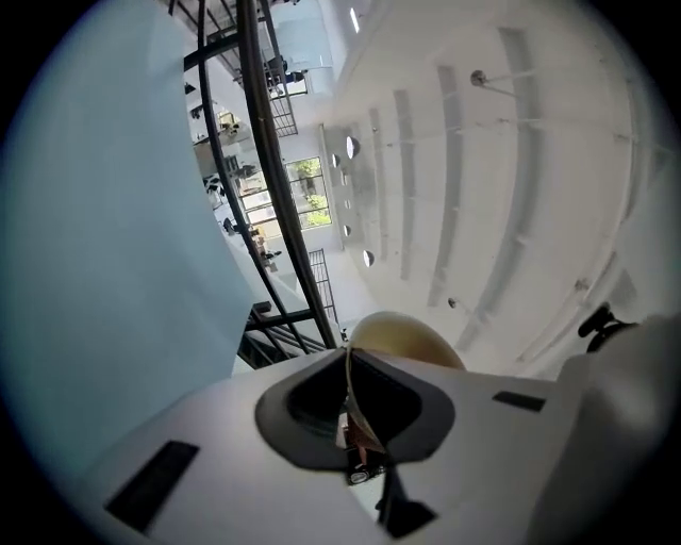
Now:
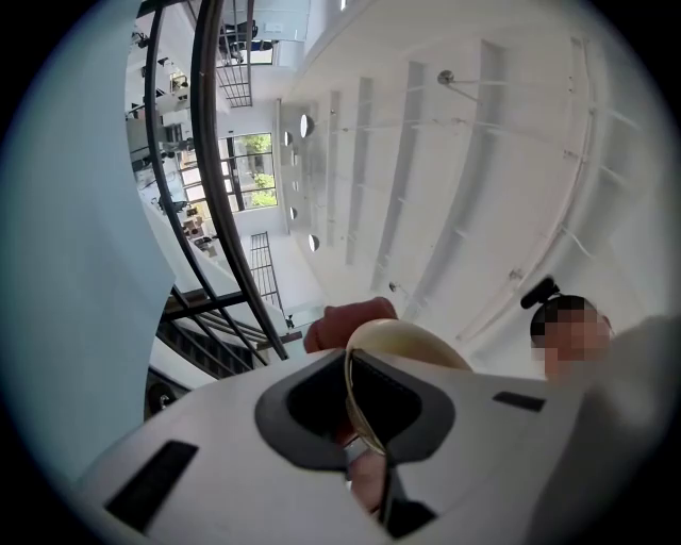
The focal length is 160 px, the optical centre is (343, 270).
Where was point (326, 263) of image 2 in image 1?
[381, 278]
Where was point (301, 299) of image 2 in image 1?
[357, 313]
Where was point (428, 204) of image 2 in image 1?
[484, 212]
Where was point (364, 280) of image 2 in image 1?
[421, 295]
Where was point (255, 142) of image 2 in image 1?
[305, 166]
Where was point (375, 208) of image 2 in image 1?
[428, 220]
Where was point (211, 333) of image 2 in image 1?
[278, 345]
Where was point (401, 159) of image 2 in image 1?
[450, 167]
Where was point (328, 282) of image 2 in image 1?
[383, 297]
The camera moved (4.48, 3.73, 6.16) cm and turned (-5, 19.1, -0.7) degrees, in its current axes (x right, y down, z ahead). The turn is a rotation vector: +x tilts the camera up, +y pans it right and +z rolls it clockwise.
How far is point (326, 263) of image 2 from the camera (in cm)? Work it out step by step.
Same point in image 1: (381, 278)
Lens distortion: small
Corrected for the turn = (381, 278) rotated by (5, -19.1, 0.7) degrees = (327, 264)
Disparity in x = 327 - 326 = 1 px, too small to triangulate
Depth ~ 593.3 cm
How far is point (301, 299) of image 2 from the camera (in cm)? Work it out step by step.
Same point in image 1: (357, 313)
Lens distortion: small
Corrected for the turn = (357, 313) rotated by (5, -19.1, 0.7) degrees = (303, 299)
Disparity in x = 303 - 301 = 2 px, too small to triangulate
Depth ~ 491.6 cm
